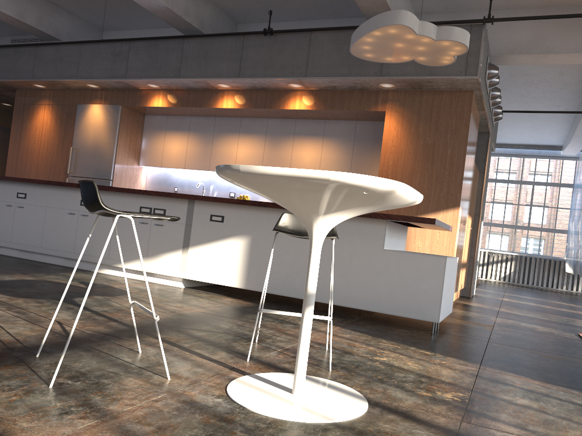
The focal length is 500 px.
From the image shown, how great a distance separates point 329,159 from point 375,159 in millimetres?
711

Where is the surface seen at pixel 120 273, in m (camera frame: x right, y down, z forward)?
(-2.11, 0.49, 5.52)

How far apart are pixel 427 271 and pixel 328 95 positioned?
11.7 feet

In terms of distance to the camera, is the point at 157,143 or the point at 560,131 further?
the point at 560,131

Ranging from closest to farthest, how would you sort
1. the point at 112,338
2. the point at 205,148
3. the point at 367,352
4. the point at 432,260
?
the point at 112,338, the point at 367,352, the point at 432,260, the point at 205,148

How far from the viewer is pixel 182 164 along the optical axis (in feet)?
27.7

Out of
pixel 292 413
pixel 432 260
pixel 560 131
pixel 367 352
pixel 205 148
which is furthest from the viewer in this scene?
pixel 560 131

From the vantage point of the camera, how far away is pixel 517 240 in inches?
572

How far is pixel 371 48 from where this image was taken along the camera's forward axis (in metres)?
5.10

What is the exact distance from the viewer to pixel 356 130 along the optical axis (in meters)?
7.33

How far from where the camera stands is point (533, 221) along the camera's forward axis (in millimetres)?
14386

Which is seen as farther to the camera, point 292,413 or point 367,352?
point 367,352

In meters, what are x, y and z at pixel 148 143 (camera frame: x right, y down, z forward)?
(-2.86, -1.49, 8.75)

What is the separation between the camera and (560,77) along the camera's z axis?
8827 millimetres

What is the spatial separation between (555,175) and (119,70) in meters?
11.8

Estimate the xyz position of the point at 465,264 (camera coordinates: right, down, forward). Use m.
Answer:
(2.33, 0.54, 7.67)

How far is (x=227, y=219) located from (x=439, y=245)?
2.74 m

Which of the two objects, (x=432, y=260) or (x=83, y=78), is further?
(x=83, y=78)

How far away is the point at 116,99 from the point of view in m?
8.36

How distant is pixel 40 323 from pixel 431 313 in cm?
287

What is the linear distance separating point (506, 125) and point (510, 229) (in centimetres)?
350

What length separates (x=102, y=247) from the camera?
556 cm

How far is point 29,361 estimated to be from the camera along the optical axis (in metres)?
2.24
